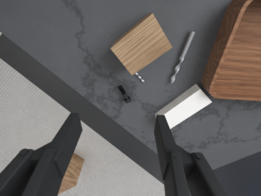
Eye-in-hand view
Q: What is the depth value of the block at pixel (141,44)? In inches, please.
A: 7.2 inches
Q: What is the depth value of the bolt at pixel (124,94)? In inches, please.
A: 10.1 inches
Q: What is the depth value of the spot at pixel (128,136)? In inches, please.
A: 13.0 inches
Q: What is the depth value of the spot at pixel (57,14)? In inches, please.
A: 7.9 inches
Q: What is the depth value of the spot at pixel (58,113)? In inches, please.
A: 49.5 inches
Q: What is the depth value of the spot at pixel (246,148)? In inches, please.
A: 13.5 inches
